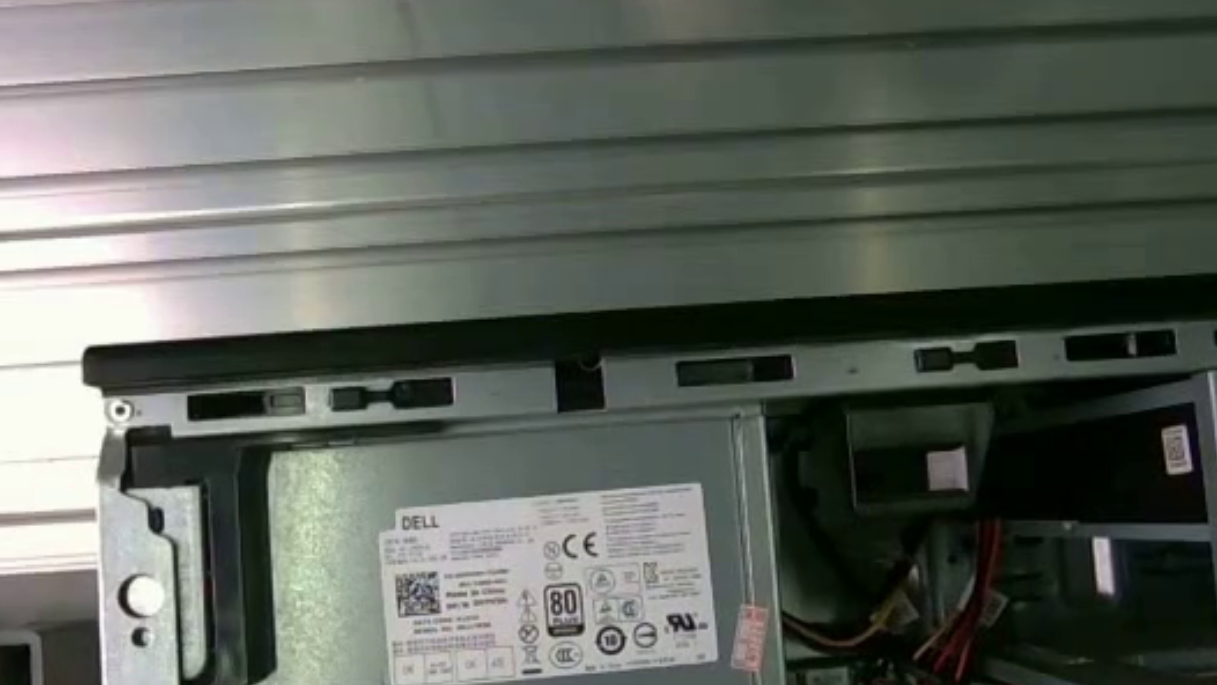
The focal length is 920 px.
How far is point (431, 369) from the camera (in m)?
0.21
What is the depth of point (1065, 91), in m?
0.39
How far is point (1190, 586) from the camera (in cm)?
36.0
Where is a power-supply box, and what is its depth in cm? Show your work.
Pixel: (507, 614)
Edge pixels: (276, 610), (772, 573)
Span in pixels = √((772 − 276)² + (610 − 573)²) = 497 px
Real span ≈ 11.7 cm
Distance = focal length × real span / span in pixels = 920 × 11.7 / 497 = 21.7 cm
